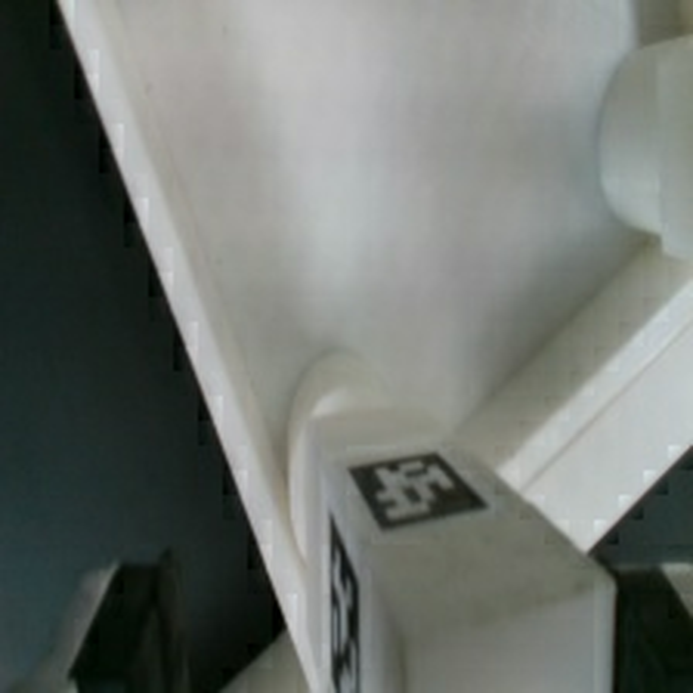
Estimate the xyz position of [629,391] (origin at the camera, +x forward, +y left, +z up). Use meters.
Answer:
(0.143, -0.081, -0.008)

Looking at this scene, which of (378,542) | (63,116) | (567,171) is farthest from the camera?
(567,171)

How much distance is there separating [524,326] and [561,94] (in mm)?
43

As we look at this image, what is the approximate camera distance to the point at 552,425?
0.14 metres

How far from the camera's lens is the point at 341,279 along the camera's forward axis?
153 mm

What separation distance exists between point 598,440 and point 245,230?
0.359 feet

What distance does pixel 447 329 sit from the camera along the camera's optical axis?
0.16 metres

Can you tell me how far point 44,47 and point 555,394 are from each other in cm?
15.5

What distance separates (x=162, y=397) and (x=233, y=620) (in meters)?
0.05

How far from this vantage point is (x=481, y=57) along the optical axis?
5.92 inches

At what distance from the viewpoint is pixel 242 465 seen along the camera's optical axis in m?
0.13

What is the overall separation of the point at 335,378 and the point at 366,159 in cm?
4.0

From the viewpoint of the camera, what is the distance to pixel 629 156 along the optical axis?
14.6 cm

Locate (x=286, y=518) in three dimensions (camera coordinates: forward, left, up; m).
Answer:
(0.135, 0.018, -0.027)

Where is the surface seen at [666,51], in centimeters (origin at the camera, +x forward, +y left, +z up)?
(13.7, -8.8, 4.6)

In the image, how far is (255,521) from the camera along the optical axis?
0.13 meters

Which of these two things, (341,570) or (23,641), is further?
(23,641)

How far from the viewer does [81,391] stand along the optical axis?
0.483 feet

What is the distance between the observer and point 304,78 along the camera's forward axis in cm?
14.4

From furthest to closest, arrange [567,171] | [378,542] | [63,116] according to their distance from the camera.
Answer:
[567,171], [63,116], [378,542]

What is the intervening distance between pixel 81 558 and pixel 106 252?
55 millimetres

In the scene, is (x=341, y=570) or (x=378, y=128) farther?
(x=378, y=128)

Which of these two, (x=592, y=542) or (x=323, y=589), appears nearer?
(x=323, y=589)
